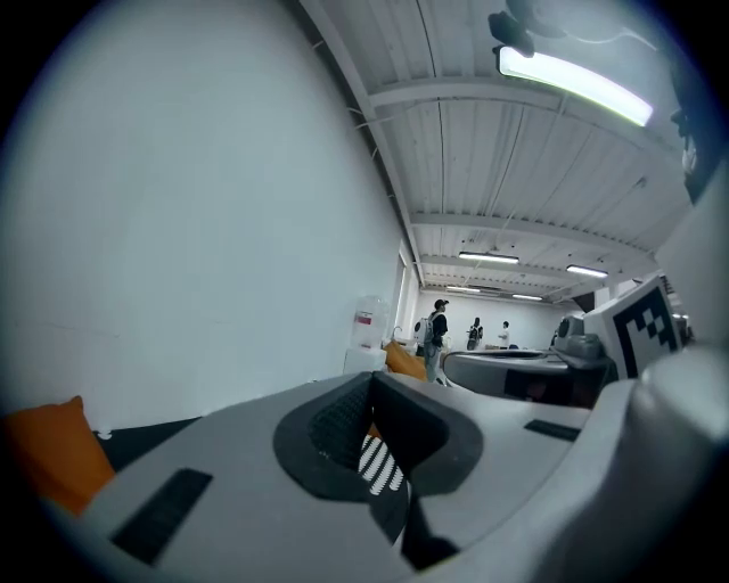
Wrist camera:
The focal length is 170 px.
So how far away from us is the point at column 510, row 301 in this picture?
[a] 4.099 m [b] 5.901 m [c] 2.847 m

[a]

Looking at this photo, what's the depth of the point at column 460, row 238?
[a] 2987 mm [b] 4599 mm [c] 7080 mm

[a]

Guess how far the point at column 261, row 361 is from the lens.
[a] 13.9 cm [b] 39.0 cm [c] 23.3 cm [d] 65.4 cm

[d]

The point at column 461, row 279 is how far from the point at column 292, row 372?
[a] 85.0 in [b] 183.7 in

[b]

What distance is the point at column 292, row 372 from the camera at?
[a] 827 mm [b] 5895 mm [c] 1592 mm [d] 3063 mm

[a]

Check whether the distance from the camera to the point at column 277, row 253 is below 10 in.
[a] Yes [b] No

[b]

